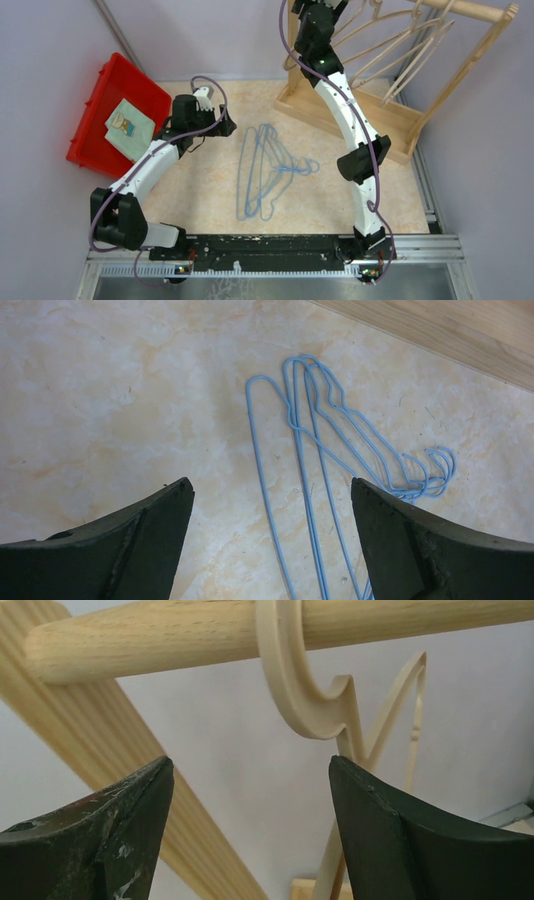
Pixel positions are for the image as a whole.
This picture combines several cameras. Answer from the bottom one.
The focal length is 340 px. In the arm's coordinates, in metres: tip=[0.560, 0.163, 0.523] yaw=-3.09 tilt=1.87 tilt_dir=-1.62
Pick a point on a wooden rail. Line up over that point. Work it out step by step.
Wooden rail: at (166, 628)
Where the gripper would land: (253, 761)
Error right in the image ≈ -0.011 m
Error up in the image ≈ 0.000 m
Image right, in the arm's axes = (cos(yaw), sin(yaw)) = (cos(-3.09), sin(-3.09)) = (-0.999, -0.052)
Image up, in the arm's axes = (-sin(yaw), cos(yaw)) = (0.052, -0.999)
Move = error right * image right + error up * image up = -0.011 * (-0.999, -0.052) + 0.000 * (0.052, -0.999) = (0.011, 0.001) m
Goal = tip + move = (0.560, 0.163) + (0.011, 0.001) = (0.571, 0.164) m
Length of the move = sqrt(0.011^2 + 0.001^2) = 0.011 m
Already lined up (within 0.02 m)? 0.011 < 0.02, so yes
